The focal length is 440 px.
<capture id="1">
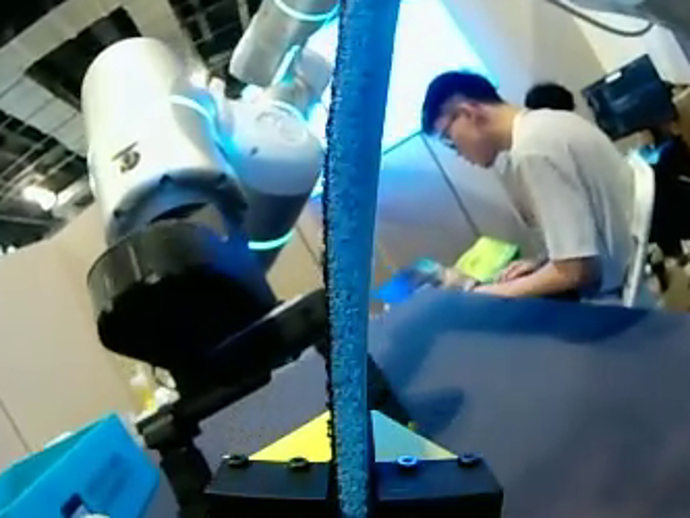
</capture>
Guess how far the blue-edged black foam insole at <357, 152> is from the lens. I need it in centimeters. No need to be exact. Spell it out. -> Seven centimetres
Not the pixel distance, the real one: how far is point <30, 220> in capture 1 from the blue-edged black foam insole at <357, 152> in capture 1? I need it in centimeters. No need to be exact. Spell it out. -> Seven hundred eighty-eight centimetres
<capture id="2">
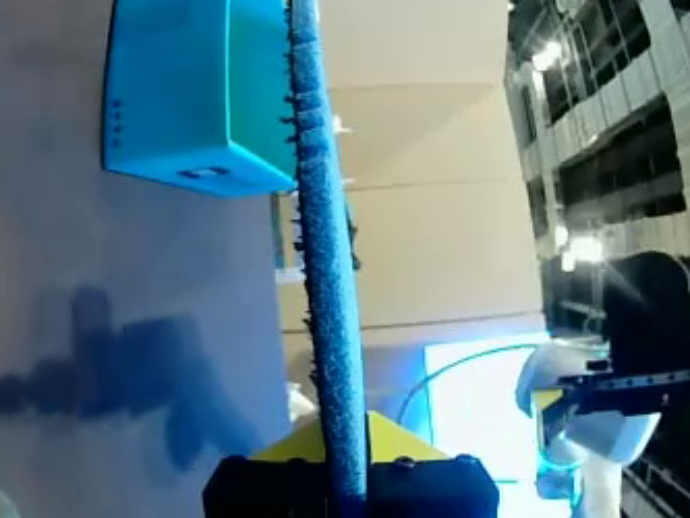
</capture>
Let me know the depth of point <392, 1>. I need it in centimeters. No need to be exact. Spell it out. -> Two hundred twenty centimetres
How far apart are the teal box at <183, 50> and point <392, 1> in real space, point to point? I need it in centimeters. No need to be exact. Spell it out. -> Two hundred twenty-eight centimetres
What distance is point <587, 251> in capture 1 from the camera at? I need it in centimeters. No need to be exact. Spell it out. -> Eighty-one centimetres
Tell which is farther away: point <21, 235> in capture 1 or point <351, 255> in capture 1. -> Point <21, 235> in capture 1
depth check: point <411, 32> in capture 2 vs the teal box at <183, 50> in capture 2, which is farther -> Point <411, 32> in capture 2
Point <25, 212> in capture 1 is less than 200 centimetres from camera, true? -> No
